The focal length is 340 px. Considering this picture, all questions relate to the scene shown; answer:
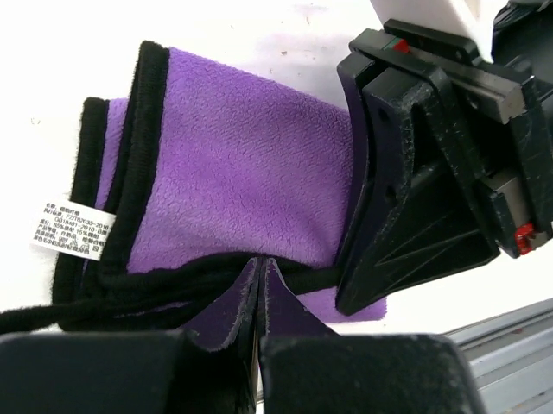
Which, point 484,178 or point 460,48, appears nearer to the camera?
point 460,48

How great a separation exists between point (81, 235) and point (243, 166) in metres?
0.072

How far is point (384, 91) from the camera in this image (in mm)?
107

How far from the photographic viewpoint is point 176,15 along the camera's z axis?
17.8 centimetres

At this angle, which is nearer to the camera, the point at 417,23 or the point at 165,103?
the point at 417,23

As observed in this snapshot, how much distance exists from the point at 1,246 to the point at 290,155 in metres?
0.131

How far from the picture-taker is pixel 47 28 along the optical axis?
15.6 centimetres

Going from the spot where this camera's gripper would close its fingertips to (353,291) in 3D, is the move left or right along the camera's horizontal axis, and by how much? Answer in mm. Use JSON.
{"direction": "right", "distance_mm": 43}

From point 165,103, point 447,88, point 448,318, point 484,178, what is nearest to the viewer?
point 447,88

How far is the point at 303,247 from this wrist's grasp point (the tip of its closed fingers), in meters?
0.024

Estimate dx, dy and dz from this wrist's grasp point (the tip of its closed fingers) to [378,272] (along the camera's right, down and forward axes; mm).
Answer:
(54, 5, 12)

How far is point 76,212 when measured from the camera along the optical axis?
13.7 centimetres

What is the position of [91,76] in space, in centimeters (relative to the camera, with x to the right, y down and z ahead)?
(-9.2, -6.4, 16.0)

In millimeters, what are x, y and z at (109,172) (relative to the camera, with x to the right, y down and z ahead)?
(-74, -16, 142)

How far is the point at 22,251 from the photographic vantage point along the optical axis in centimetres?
14.3

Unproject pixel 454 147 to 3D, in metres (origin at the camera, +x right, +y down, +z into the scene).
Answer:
(0.055, -0.020, 0.107)

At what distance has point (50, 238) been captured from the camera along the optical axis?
0.135 metres

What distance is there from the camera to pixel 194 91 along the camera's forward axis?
0.459 feet

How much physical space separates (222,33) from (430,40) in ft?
0.402

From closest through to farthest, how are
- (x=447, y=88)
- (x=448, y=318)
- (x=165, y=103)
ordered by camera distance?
1. (x=447, y=88)
2. (x=165, y=103)
3. (x=448, y=318)

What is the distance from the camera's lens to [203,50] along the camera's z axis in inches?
7.16

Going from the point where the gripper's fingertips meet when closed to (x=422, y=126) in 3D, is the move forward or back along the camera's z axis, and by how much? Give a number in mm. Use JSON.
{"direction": "back", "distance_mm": 44}

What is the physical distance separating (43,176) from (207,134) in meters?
0.078

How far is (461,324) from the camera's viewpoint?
0.225m

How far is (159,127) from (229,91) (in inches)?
1.30

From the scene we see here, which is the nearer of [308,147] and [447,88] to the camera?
[447,88]

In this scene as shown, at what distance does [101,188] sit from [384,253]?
0.127 metres
